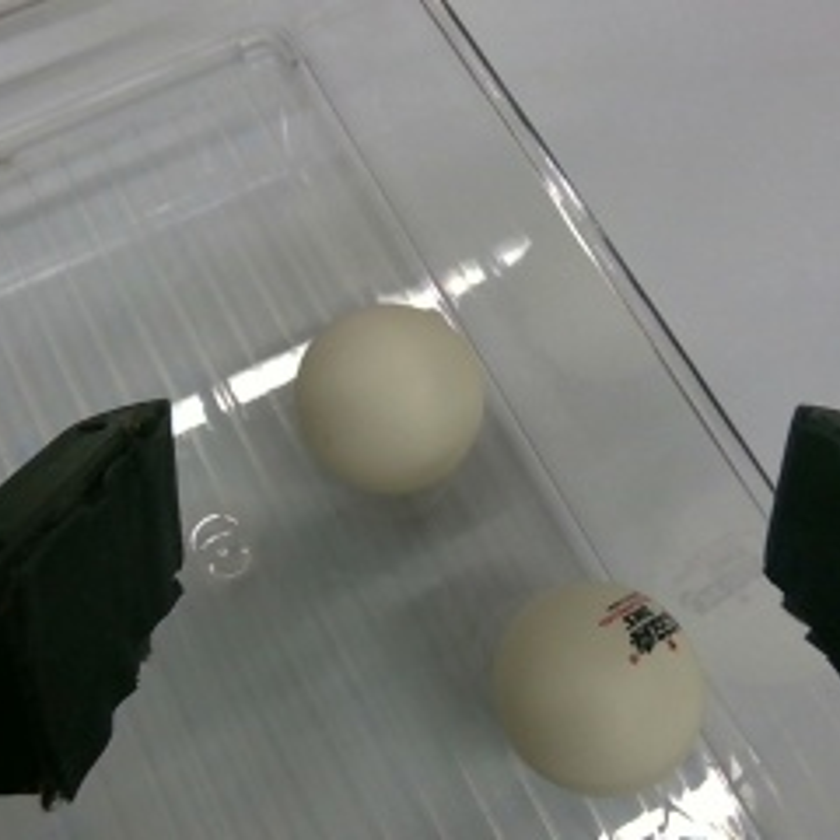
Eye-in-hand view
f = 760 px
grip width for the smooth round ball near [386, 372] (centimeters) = 3.9
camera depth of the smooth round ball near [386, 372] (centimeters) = 15.6
